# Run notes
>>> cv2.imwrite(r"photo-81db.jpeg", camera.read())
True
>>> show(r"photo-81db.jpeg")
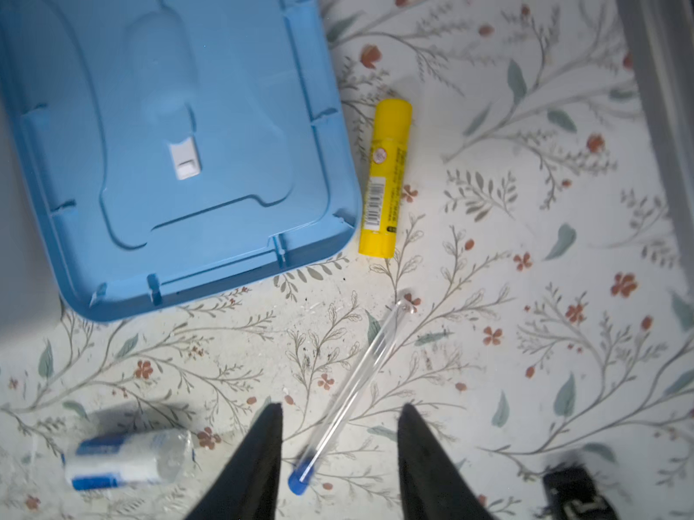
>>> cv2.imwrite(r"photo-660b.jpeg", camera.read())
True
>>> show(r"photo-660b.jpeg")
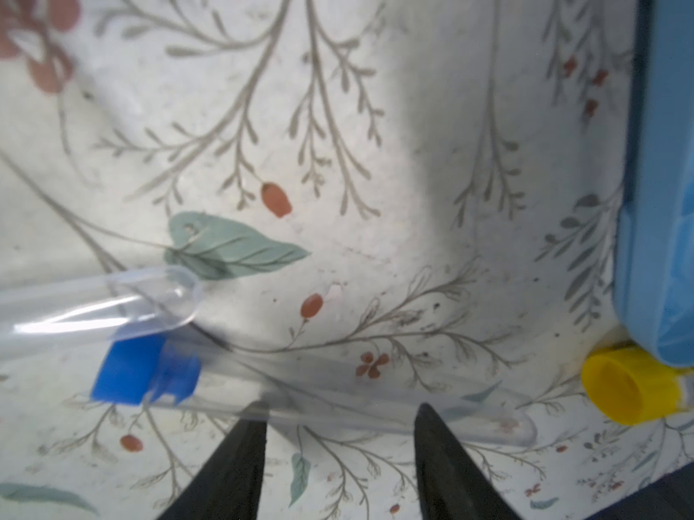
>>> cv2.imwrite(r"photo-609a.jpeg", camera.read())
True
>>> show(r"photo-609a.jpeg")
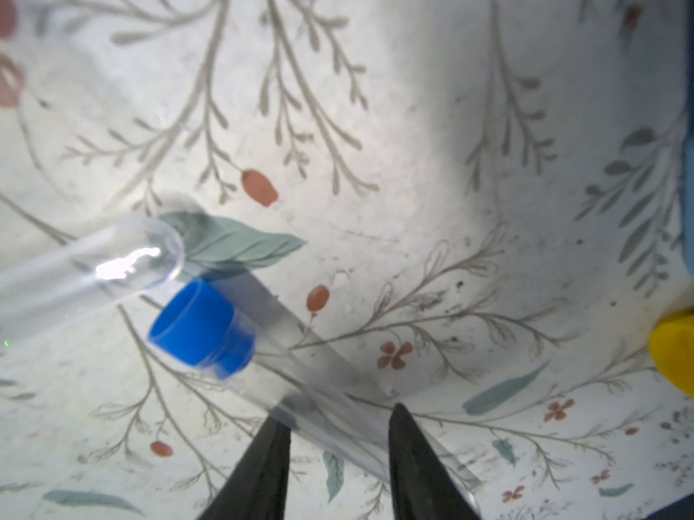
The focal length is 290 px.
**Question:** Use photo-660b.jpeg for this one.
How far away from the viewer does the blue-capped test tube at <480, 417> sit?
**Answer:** About 133 mm

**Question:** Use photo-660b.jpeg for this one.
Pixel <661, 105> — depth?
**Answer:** About 68 mm

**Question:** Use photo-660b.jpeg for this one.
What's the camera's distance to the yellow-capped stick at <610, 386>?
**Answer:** About 123 mm

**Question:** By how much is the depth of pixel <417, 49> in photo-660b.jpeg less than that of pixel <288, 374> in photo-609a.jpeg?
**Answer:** 27 mm

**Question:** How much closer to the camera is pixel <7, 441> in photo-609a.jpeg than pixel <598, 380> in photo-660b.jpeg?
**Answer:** 46 mm

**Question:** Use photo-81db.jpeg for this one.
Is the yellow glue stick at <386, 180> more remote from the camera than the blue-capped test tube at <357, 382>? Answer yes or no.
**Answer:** No

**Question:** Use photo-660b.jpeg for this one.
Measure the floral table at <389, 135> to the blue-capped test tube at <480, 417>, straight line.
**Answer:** About 124 mm

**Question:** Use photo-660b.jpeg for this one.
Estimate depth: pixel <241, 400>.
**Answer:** About 94 mm

